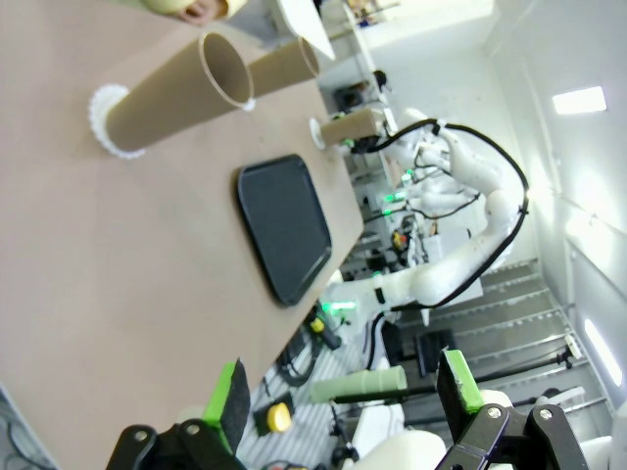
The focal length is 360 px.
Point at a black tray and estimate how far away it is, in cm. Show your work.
Location: (279, 205)
Opposite edges: (265, 162), (307, 288)
Span in the image = √((307 - 265)² + (288 - 162)²) = 133 px
True span ≈ 26.3 cm
Depth = focal length × true span / span in the image = 360 × 26.3 / 133 = 71.2 cm
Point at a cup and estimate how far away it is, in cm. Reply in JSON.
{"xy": [203, 83], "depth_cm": 28.4}
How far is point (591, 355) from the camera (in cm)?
310.9
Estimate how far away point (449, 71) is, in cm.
468.2
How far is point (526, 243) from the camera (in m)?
4.944
